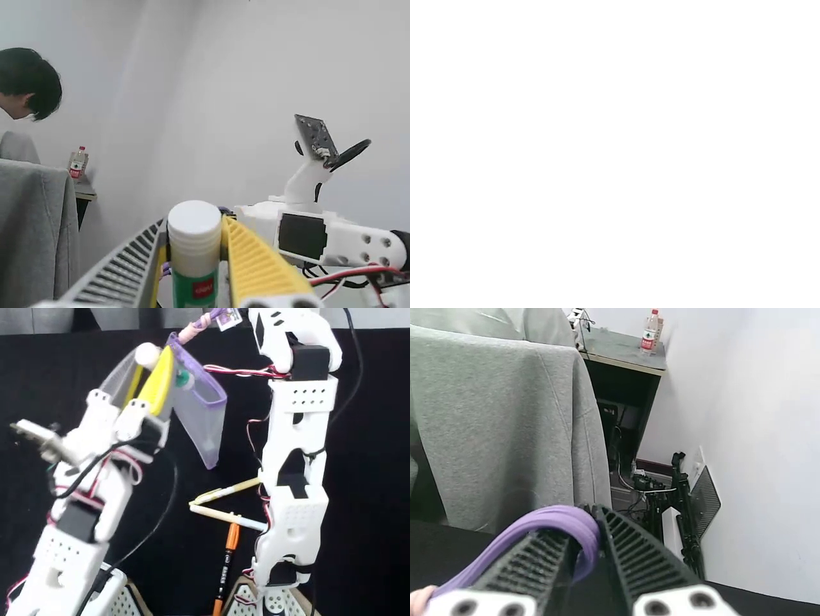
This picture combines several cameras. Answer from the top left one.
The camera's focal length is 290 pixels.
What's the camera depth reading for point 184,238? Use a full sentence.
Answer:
The distance from the camera to point 184,238 is 11.3 centimeters.
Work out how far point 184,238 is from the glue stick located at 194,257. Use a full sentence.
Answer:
The segment joining point 184,238 and the glue stick located at 194,257 has a length of 1.0 centimeters.
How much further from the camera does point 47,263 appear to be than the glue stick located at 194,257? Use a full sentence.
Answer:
How much farther point 47,263 is than the glue stick located at 194,257 from the camera: 46.3 centimeters.
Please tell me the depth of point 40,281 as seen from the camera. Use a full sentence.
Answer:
From the viewpoint of this photo, point 40,281 is 56.6 centimeters away.
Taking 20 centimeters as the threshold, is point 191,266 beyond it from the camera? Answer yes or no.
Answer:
No.
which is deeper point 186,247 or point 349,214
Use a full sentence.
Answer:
Between point 186,247 and point 349,214, the more distant from the lens is point 349,214.
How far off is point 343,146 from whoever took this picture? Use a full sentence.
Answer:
The distance between the lens and point 343,146 is 86.9 centimeters.
